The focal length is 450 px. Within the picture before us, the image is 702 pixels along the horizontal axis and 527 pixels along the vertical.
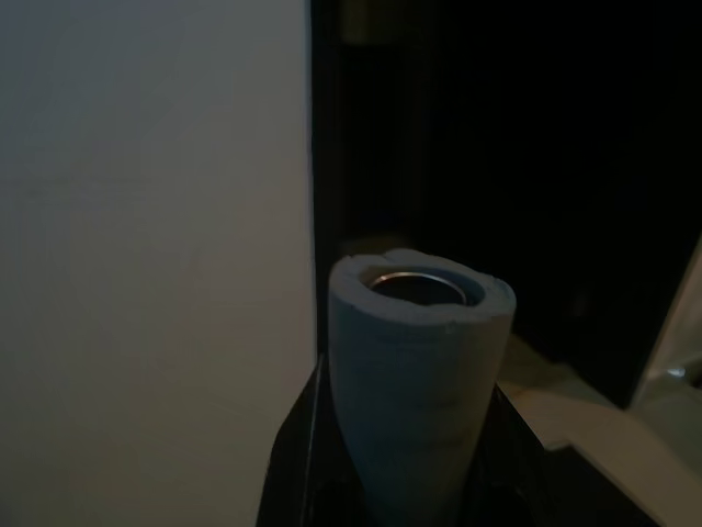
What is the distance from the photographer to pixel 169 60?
316 millimetres

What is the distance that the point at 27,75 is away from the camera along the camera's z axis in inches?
11.36

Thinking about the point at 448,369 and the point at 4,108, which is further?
the point at 4,108

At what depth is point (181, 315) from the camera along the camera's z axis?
1.329 feet

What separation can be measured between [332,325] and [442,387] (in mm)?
18

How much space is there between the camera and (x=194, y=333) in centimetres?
41.8

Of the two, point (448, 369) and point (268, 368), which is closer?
point (448, 369)

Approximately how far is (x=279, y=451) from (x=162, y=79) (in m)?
0.32

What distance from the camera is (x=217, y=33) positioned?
32.0cm

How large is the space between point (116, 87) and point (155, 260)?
13.9 centimetres

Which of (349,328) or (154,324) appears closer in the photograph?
(349,328)

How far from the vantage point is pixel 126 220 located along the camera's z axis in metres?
0.35

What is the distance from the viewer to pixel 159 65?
315 millimetres

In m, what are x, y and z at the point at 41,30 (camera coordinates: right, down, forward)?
(-0.198, -0.146, 0.281)

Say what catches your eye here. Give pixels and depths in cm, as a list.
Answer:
- sleeve (417,383): 6.1 cm

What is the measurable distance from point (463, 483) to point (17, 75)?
356mm

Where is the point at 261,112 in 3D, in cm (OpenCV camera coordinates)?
(-7.2, -11.8, 35.6)

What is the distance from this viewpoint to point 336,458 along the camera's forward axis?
0.209 feet
